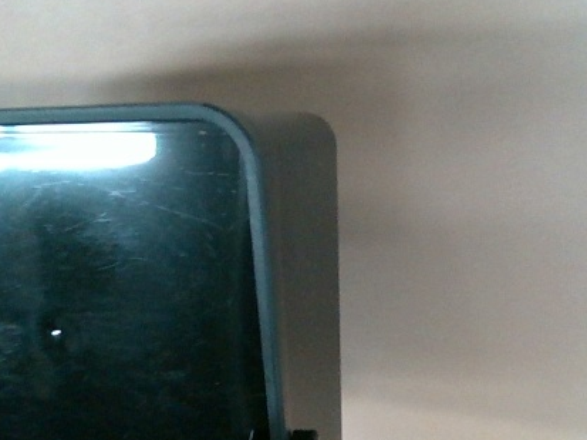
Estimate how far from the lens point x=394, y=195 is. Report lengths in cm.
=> 34.7 centimeters
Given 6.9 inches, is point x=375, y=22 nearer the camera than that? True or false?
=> false
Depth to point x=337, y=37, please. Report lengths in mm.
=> 322 millimeters
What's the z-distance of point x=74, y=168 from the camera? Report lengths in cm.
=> 24.4 centimeters
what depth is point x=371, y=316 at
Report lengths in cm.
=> 38.9 centimeters
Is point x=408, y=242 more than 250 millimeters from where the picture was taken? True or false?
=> true
